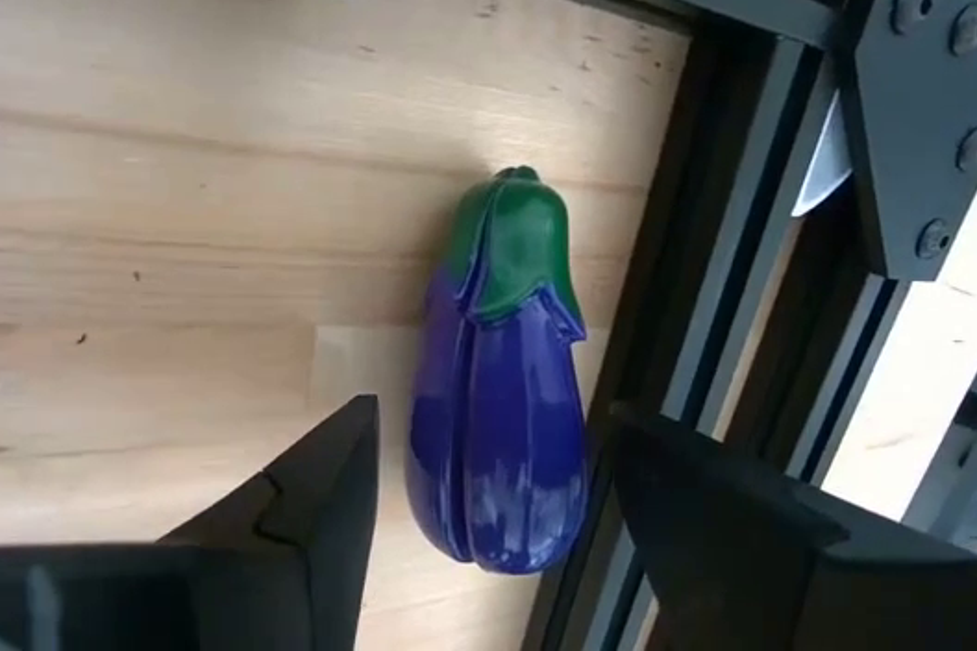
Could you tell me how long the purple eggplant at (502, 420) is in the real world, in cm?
7.2 cm.
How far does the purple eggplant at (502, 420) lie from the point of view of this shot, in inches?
4.1 in.
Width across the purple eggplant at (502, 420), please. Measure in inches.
1.1 in.
